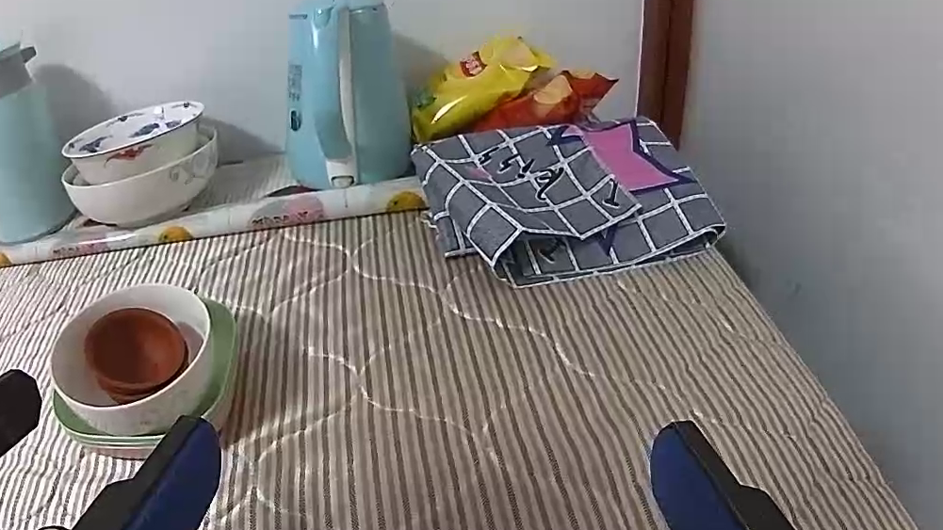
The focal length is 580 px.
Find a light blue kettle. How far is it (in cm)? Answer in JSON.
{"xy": [349, 110], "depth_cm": 57.9}
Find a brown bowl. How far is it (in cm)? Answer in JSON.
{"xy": [134, 348], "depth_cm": 36.9}
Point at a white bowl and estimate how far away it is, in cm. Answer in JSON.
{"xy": [154, 412], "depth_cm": 32.3}
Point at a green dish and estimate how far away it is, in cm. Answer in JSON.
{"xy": [223, 399], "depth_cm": 36.6}
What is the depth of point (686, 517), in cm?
9.4
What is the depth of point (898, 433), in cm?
41.0
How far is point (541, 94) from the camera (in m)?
0.606
